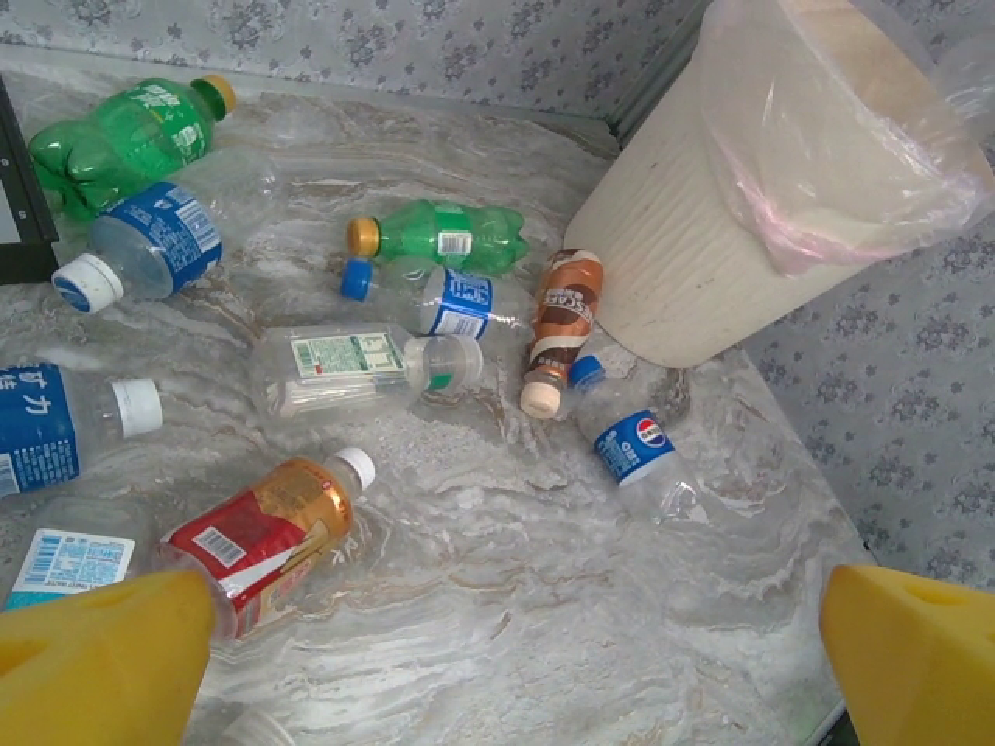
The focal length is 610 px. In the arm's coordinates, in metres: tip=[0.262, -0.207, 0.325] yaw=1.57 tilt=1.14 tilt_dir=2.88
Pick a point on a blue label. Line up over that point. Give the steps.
Blue label: at (39, 457)
Going straight down, the gripper lands at: (219, 743)
Error right in the image ≈ -0.119 m
Error up in the image ≈ 0.109 m
Image right, in the arm's axes = (cos(yaw), sin(yaw)) = (cos(1.57), sin(1.57)) = (0.001, 1.000)
Image up, in the arm's axes = (-sin(yaw), cos(yaw)) = (-1.000, 0.001)
Move = error right * image right + error up * image up = -0.119 * (0.001, 1.000) + 0.109 * (-1.000, 0.001) = (-0.109, -0.119) m
Goal = tip + move = (0.262, -0.207) + (-0.109, -0.119) = (0.153, -0.326) m
Distance to move = sqrt((-0.109)^2 + (-0.119)^2) = 0.161 m
Lined up before the move (within 0.02 m)? 0.161 >= 0.02, so no
